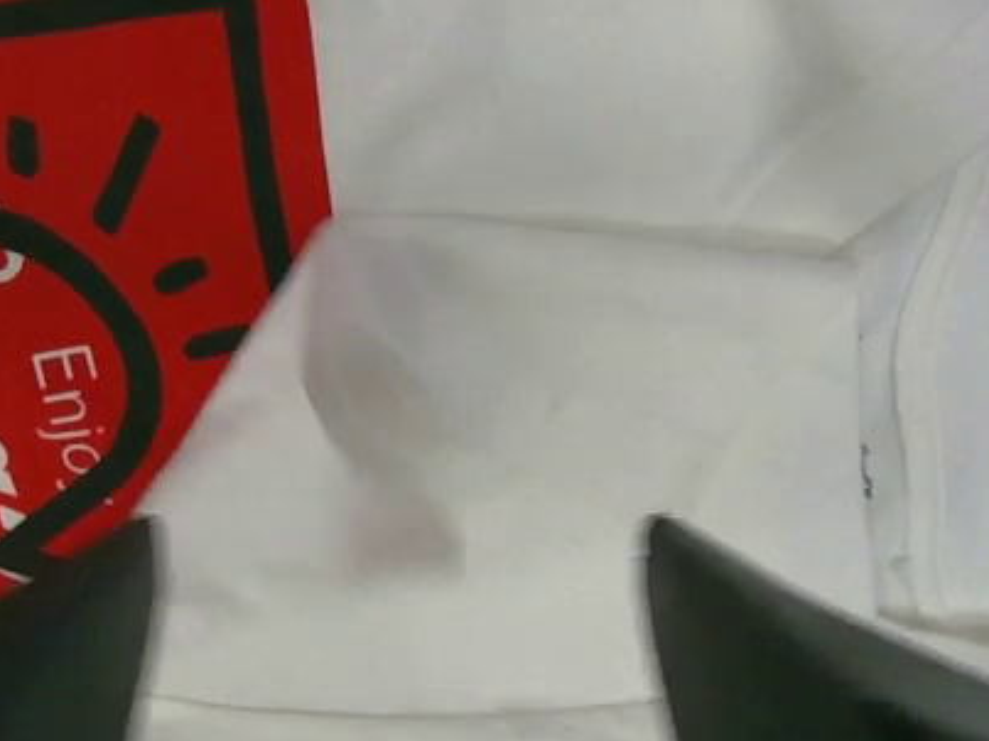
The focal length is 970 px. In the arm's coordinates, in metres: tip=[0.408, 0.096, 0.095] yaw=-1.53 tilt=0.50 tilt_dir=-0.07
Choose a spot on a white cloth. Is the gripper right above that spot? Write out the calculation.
White cloth: pixel (636, 60)
Going straight down, the gripper lands at: (381, 369)
Error right in the image ≈ 0.054 m
Error up in the image ≈ 0.069 m
Image right, in the arm's axes = (cos(yaw), sin(yaw)) = (cos(-1.53), sin(-1.53)) = (0.041, -0.999)
Image up, in the arm's axes = (-sin(yaw), cos(yaw)) = (0.999, 0.041)
Move = error right · image right + error up · image up = 0.054 · (0.041, -0.999) + 0.069 · (0.999, 0.041) = (0.071, -0.051) m
Goal = tip + move = (0.408, 0.096) + (0.071, -0.051) = (0.479, 0.045) m
Length of the move = √(0.071² + (-0.051)²) = 0.087 m
Lined up (within 0.02 m)? 0.087 ≥ 0.02, so no
